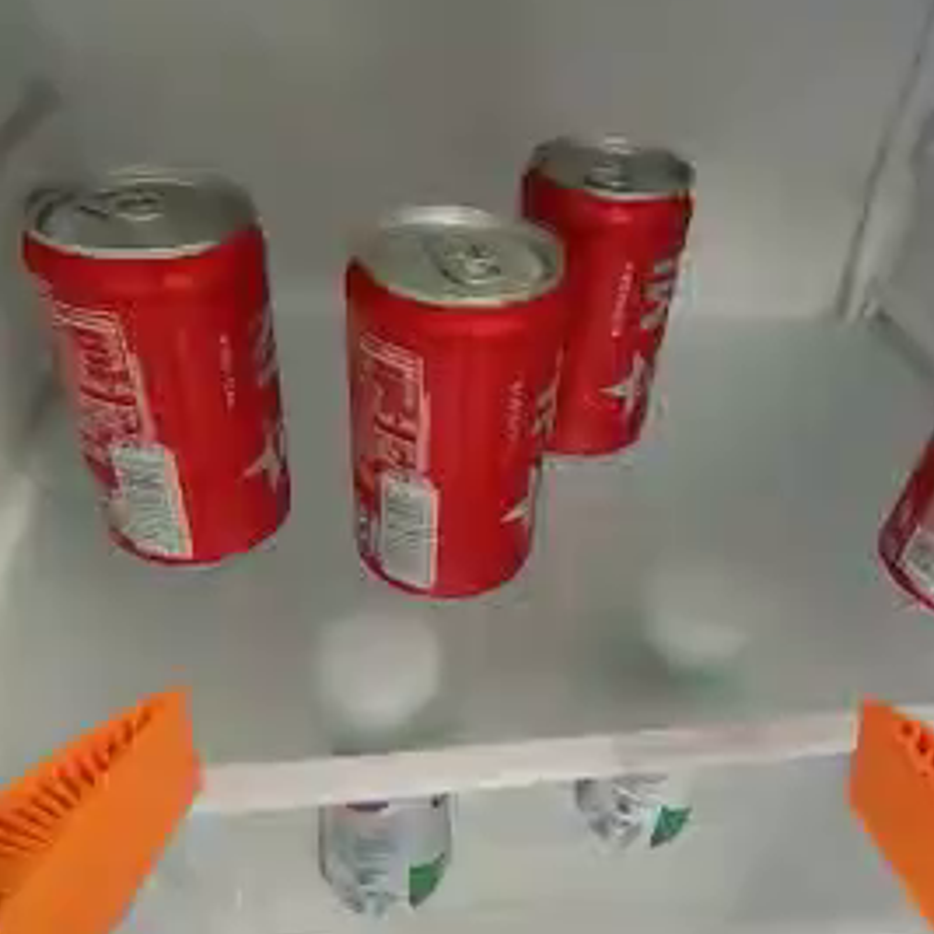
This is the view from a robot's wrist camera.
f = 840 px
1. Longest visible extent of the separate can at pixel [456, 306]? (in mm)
109
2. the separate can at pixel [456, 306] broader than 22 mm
yes
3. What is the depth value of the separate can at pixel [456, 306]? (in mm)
193
